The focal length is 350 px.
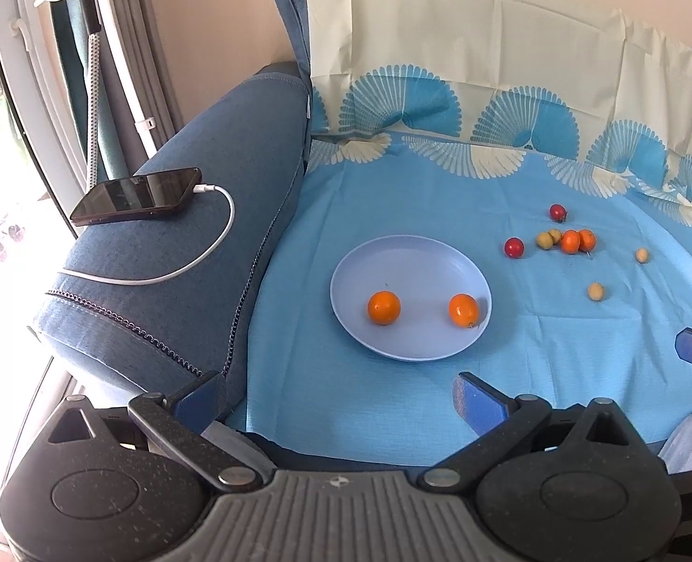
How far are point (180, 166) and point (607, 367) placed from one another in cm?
58.8

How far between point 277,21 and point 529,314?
0.872 m

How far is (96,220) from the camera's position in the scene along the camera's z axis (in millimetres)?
302

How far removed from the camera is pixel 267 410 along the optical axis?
312mm

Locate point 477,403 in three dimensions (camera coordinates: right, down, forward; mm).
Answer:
(48, 44, 115)

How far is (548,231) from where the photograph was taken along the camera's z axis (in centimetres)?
48.9

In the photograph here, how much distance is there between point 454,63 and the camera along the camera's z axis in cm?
57.8

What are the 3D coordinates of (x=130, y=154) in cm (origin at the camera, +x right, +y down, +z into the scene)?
(-54.6, -32.7, 72.4)

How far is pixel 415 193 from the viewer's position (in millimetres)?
581

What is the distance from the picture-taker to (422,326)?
396mm

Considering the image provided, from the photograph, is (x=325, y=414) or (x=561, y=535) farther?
(x=325, y=414)

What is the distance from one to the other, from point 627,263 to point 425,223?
375 millimetres

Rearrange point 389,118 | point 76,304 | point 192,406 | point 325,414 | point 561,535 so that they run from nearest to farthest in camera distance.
point 561,535
point 192,406
point 76,304
point 325,414
point 389,118

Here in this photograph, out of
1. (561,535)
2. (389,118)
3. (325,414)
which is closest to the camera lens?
(561,535)

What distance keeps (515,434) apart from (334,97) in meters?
0.704

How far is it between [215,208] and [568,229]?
0.554m

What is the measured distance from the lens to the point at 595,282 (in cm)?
41.2

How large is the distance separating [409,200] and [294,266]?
9.45 inches

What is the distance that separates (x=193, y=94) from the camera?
34.27 inches

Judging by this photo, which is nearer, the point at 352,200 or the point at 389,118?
the point at 352,200

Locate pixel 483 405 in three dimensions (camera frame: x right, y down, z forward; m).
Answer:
(0.048, 0.043, 0.109)

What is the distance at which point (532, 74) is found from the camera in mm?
561

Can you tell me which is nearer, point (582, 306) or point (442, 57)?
point (582, 306)
